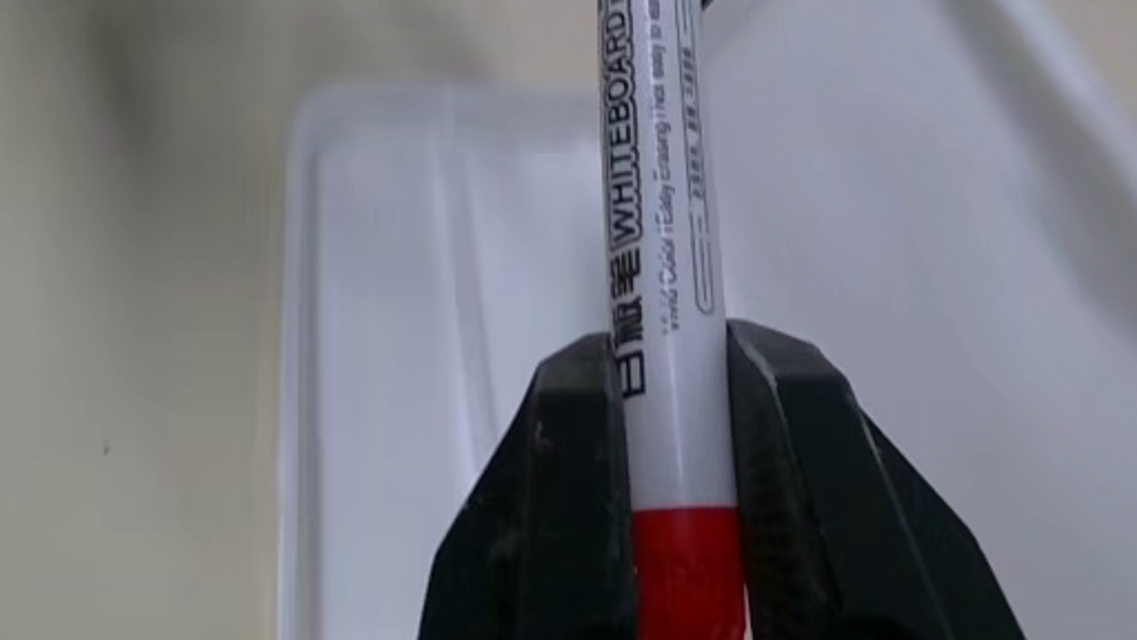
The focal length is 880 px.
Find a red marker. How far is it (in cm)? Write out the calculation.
Pixel: (665, 250)
Edge pixels: (612, 306), (723, 298)
Apparent size = √((723 − 612)² + (306 − 298)²) = 111 px
Actual size ≈ 1.2 cm
Distance from the camera = focal length × actual size ÷ apparent size = 880 × 1.2 ÷ 111 = 9.5 cm
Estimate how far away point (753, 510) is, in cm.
8.0
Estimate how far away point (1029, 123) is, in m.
0.148
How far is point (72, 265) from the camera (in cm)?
19.6
